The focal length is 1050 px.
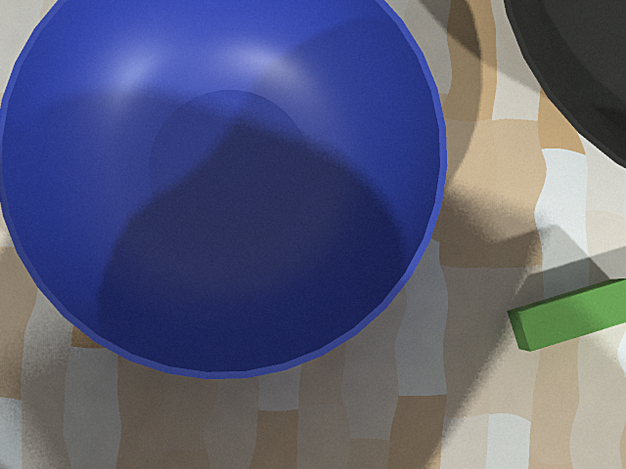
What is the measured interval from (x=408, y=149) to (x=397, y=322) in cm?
8.6

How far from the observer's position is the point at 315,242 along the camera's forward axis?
496 millimetres

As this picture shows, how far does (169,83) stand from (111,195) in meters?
0.061

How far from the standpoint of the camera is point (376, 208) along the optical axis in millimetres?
483

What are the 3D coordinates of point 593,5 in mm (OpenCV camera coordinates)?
(136, -111, 510)

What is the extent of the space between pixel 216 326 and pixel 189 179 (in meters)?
0.075

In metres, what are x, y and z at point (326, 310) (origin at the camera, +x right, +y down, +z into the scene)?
(0.006, 0.034, 0.468)

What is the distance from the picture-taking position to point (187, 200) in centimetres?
50.0

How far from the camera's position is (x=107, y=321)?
45.2 centimetres

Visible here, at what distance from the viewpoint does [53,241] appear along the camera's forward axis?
46.2 centimetres

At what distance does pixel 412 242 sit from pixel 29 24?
0.709ft

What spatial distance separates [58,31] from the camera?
453 millimetres

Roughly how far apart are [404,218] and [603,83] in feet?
0.416

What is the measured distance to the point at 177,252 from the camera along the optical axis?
1.629ft

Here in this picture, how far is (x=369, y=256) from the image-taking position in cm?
47.5

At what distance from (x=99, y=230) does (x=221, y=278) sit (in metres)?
0.061

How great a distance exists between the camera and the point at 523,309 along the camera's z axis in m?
0.482

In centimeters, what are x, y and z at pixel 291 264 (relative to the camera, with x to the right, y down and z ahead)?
(-1.0, 1.4, 49.5)
